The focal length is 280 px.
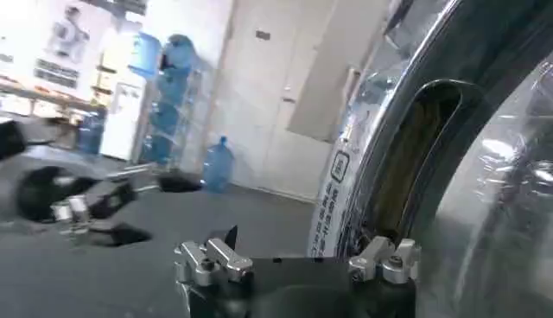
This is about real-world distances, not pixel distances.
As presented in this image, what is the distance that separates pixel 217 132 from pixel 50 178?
2.83 m

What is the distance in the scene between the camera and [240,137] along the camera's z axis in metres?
3.14

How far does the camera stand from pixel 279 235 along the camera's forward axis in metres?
1.87

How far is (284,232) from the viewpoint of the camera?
196.7cm

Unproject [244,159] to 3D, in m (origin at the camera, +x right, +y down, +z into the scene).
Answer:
(-0.384, -0.040, 3.152)

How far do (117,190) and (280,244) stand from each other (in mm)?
1442

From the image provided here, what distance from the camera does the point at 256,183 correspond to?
3.18 metres

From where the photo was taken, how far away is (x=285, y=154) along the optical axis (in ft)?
10.41

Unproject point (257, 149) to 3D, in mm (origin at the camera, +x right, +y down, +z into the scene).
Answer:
(-230, -146, 3154)

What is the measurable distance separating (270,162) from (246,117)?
1.855ft

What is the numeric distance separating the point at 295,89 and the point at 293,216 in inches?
57.13

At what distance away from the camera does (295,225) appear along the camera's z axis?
87.10 inches

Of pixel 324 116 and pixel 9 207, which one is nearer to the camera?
pixel 9 207

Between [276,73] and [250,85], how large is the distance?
326mm

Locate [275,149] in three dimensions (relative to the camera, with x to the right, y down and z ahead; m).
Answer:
(-0.038, -0.146, 3.164)

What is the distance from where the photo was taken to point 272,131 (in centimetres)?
315.2

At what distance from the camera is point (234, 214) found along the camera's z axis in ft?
6.68

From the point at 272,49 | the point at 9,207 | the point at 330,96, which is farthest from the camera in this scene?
the point at 272,49

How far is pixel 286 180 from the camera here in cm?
319.5

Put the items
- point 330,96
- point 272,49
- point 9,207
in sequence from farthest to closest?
point 272,49 → point 330,96 → point 9,207

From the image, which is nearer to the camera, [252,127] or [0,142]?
[0,142]

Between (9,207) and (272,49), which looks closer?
(9,207)
